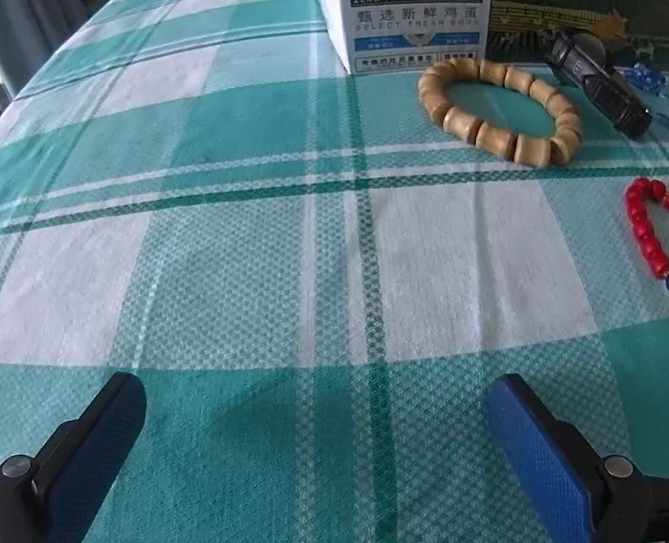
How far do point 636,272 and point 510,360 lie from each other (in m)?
0.07

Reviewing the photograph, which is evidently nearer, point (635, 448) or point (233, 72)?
point (635, 448)

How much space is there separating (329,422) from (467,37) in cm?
21.6

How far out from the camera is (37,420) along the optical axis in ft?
0.38

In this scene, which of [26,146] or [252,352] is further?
[26,146]

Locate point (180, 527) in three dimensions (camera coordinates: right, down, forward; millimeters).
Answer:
(-42, 72, 96)

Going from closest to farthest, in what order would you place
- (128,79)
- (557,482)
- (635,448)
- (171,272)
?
(557,482) → (635,448) → (171,272) → (128,79)

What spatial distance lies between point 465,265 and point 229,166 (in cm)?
11.2

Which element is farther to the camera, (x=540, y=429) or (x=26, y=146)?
(x=26, y=146)

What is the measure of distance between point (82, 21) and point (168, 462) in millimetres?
1917

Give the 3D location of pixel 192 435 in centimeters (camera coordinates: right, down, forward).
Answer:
(-4.1, 4.9, 11.3)

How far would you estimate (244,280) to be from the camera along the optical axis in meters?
0.14

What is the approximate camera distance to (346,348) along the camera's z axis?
0.418 feet

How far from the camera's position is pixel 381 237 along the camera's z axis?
0.15m

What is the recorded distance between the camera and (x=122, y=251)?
158 millimetres

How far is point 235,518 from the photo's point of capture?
0.321 ft

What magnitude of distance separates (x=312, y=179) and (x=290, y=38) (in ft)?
0.51

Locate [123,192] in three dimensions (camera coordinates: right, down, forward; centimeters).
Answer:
(-10.0, -3.7, 18.0)

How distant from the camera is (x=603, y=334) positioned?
12.1 centimetres

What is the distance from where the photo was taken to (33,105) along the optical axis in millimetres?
262

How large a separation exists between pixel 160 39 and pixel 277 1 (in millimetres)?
111

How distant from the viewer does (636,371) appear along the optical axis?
0.364 feet

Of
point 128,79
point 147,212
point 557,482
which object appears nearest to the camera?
point 557,482
